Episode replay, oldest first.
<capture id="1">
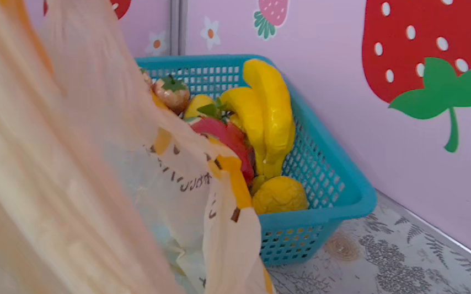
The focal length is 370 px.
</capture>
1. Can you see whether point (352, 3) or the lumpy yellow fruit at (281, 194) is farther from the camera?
point (352, 3)
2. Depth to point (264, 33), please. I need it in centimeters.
65.2
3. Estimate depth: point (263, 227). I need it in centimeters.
32.0
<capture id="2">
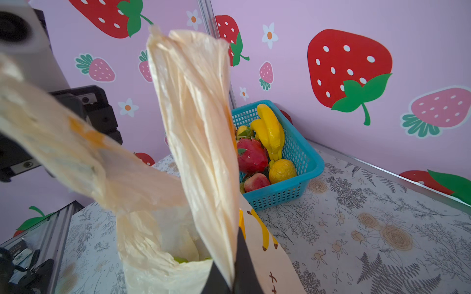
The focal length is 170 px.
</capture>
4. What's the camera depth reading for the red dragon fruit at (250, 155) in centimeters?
41.4
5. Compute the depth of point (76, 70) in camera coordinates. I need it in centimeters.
49.4
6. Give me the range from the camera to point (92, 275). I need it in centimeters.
37.8
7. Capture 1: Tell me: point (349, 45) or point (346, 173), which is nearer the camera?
point (346, 173)
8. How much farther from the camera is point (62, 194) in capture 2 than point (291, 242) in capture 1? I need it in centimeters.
19.6
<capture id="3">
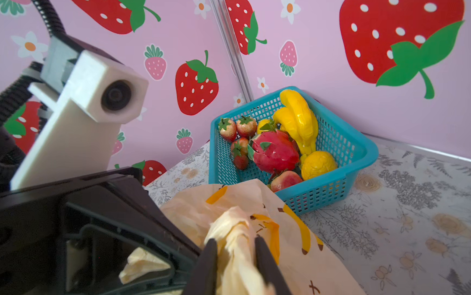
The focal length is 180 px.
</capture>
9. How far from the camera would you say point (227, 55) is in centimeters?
70.8
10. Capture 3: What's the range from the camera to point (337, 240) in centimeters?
28.6
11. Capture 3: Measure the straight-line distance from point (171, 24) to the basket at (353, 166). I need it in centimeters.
63.5
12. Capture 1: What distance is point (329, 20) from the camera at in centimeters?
55.8
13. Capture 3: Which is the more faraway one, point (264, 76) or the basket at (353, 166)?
point (264, 76)
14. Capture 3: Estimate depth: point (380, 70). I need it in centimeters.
35.9
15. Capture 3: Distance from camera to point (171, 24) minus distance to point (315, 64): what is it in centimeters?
11.5
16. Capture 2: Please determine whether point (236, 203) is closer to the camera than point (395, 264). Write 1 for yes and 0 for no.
1
